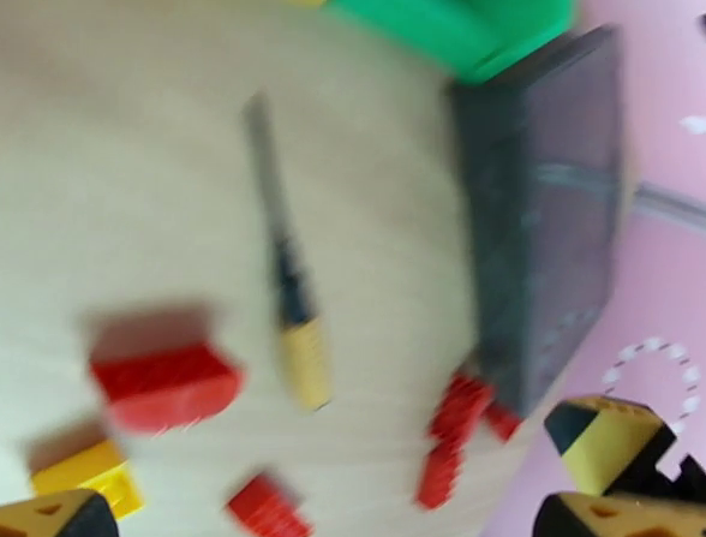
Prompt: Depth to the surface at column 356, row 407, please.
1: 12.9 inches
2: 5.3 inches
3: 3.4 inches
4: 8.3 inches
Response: 1

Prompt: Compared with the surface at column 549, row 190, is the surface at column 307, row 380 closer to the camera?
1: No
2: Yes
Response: 2

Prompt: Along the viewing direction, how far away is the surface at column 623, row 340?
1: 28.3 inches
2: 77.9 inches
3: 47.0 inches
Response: 1

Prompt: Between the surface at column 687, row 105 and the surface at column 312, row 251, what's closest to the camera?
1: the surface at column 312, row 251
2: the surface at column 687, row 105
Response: 1

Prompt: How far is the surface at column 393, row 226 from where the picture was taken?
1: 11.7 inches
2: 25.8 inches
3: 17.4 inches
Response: 1

